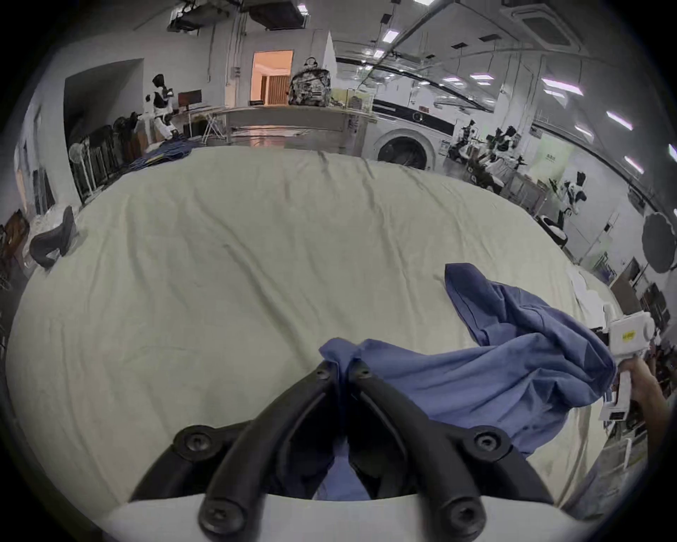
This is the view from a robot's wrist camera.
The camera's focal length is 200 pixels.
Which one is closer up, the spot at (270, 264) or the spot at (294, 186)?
spot at (270, 264)
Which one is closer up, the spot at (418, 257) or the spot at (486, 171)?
spot at (418, 257)
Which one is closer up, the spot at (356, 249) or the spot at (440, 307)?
spot at (440, 307)
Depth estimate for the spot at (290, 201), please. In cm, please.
36.4
